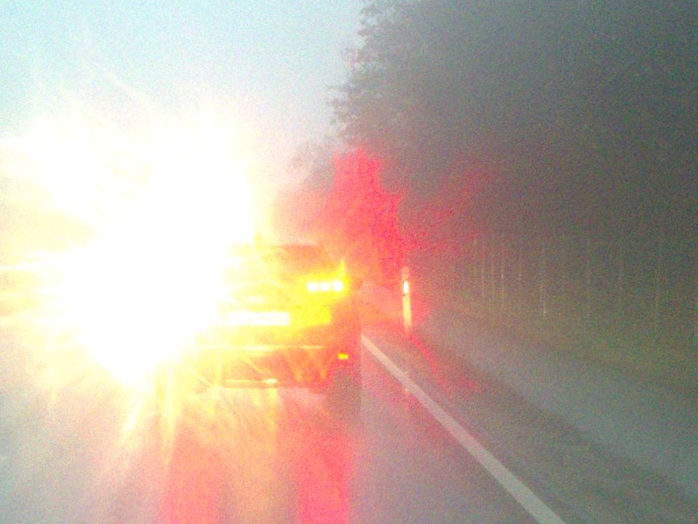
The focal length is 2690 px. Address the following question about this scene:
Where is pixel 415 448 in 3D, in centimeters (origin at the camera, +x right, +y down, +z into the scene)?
(53, 149, 2176)

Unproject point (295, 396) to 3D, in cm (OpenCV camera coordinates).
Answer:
(-43, 109, 2200)

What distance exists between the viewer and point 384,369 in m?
21.8

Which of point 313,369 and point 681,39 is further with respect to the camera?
point 681,39

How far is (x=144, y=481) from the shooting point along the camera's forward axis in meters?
21.7

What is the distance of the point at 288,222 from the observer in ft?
71.3

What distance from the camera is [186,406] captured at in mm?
21705

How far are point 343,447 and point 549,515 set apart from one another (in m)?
6.59

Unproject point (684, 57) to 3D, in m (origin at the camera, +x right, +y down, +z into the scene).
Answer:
(4.69, -2.84, 37.81)

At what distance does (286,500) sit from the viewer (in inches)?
858

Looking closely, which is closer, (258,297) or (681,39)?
(258,297)

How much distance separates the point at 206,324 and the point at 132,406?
0.89m

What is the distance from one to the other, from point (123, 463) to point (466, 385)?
2.84m

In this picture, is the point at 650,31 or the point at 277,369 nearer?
the point at 277,369

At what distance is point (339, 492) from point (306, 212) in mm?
2256

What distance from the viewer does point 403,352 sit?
21.8 meters

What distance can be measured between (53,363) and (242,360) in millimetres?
1519

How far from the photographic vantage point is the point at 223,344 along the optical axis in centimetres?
2172

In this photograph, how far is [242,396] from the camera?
21924 mm

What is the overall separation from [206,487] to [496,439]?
9.20 ft

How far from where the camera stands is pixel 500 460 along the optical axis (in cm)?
1942
